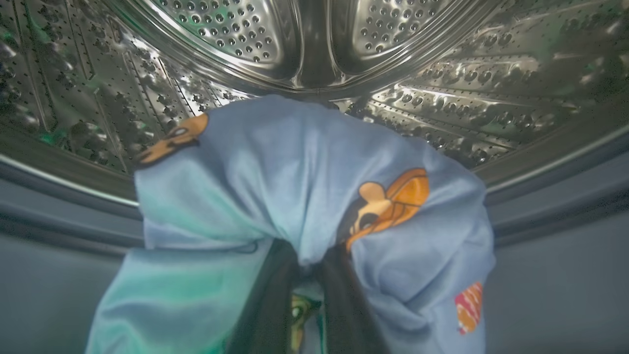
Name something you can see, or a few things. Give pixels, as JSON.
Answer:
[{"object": "grey gasket", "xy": [541, 196]}, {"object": "light blue cloth", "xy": [295, 181]}, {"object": "steel drum", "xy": [295, 39]}]

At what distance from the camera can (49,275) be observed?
106 millimetres

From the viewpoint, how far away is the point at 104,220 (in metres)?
0.131
